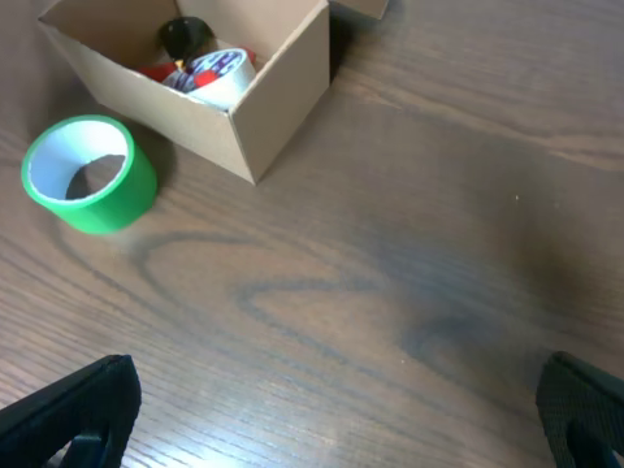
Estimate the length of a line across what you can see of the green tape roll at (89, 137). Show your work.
True size ≈ 10.0 cm
Edges: (46, 130), (135, 219)
Apparent size = sqrt((135 - 46)^2 + (219 - 130)^2) = 126 px
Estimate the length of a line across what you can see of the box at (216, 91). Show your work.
True size ≈ 21.9 cm
Edges: (90, 91), (323, 91)
Apparent size = 323 - 90 = 233 px
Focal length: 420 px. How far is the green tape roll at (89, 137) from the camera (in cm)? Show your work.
Depth = focal length * true size / apparent size = 420 * 10.0 / 126 = 33.3 cm
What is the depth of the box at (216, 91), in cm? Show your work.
Depth = focal length * true size / apparent size = 420 * 21.9 / 233 = 39.5 cm
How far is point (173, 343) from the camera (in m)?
0.325
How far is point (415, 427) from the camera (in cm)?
30.1
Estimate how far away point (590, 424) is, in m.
0.077
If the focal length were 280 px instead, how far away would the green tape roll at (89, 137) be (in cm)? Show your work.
Depth = focal length * true size / apparent size = 280 * 10.0 / 126 = 22.2 cm
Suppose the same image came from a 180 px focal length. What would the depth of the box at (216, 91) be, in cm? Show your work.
Depth = focal length * true size / apparent size = 180 * 21.9 / 233 = 16.9 cm
